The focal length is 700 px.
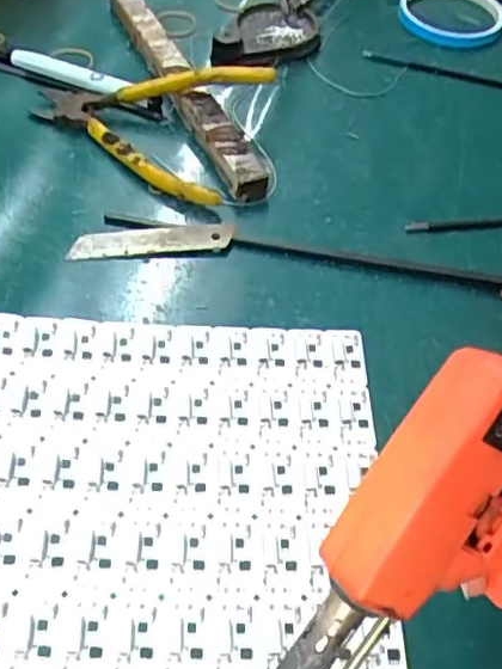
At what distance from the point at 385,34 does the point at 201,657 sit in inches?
18.29

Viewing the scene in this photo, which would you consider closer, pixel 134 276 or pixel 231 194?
pixel 134 276

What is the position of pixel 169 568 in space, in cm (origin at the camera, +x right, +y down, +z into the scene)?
(-3.5, 9.9, 29.5)

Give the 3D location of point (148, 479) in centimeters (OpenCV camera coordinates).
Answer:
(-4.7, 6.6, 31.7)

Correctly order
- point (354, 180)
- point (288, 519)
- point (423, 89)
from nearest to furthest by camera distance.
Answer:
1. point (288, 519)
2. point (354, 180)
3. point (423, 89)

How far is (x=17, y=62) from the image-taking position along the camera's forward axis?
0.47m

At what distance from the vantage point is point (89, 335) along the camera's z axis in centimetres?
35.6

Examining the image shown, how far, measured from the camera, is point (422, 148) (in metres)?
0.47

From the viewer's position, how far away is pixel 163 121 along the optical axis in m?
0.46

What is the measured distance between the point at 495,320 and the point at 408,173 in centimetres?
12.2

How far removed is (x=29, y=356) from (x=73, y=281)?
0.181 feet

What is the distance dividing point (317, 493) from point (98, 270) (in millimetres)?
172

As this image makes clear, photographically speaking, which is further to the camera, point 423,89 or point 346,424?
point 423,89

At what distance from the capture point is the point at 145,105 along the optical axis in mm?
456

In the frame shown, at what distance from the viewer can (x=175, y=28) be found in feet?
1.70

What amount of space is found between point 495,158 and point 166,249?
0.776ft

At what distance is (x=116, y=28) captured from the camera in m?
0.50

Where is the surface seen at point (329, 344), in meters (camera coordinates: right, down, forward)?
(0.042, 0.005, 0.370)

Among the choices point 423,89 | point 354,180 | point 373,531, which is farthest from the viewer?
point 423,89

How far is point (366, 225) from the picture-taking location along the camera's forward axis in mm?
424

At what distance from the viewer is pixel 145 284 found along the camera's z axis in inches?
15.04

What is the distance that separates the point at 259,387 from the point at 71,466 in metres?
0.10
